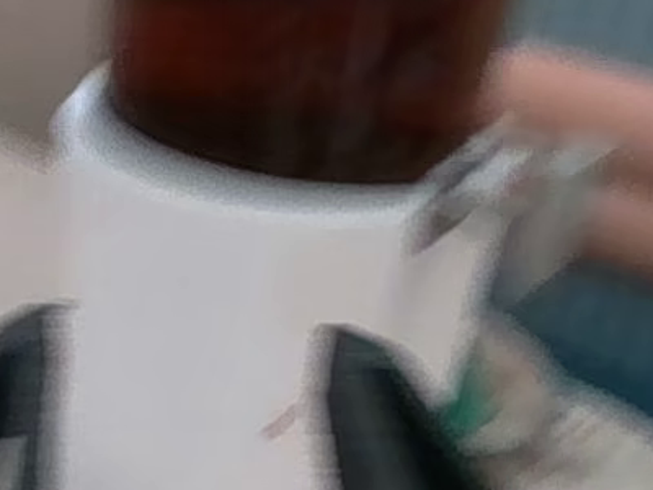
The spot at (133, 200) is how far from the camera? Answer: 48.3 centimetres
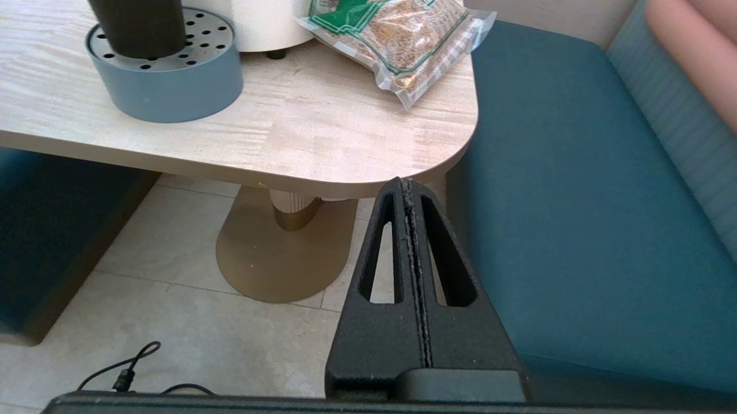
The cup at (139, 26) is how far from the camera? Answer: 28.3 centimetres
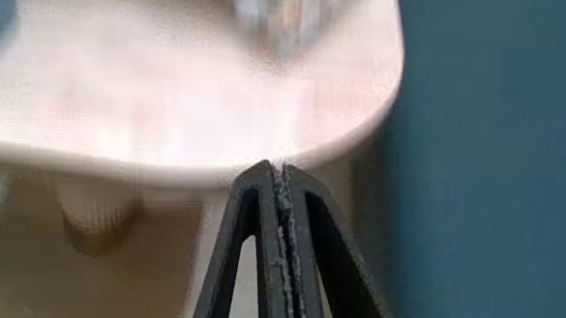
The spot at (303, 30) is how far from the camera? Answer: 39.3 centimetres
